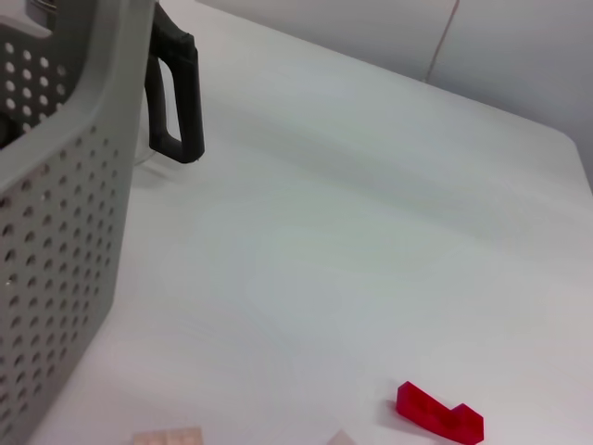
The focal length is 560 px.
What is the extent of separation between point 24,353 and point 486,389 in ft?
0.869

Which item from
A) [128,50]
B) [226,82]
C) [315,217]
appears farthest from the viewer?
[226,82]

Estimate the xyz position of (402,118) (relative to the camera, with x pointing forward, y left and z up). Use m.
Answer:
(0.628, -0.124, 0.119)

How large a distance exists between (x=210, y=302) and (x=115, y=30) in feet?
0.648

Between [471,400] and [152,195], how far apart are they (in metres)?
0.256

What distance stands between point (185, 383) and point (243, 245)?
0.121m

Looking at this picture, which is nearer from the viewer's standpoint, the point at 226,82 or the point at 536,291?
the point at 536,291

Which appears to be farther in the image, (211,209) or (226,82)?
(226,82)

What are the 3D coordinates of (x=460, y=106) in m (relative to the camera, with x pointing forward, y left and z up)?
(0.698, -0.209, 0.147)

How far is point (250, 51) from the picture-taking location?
66.5 centimetres

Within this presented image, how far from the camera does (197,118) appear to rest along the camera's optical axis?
0.401m

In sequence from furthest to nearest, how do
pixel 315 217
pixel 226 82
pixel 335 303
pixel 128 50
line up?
pixel 226 82 → pixel 315 217 → pixel 335 303 → pixel 128 50

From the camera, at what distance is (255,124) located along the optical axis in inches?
21.00

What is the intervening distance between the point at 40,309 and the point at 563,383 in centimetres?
32.3

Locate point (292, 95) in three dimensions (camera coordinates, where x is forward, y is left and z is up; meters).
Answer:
(0.601, -0.002, 0.138)

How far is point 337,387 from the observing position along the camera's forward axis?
32.2cm

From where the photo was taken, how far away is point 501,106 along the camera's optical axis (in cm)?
74.4

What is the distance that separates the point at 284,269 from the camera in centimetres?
38.7

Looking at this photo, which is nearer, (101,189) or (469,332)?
(101,189)

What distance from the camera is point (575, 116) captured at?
28.54 inches

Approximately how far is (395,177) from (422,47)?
286 mm

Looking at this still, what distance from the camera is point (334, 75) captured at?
2.212ft

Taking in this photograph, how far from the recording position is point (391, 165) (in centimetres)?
53.8
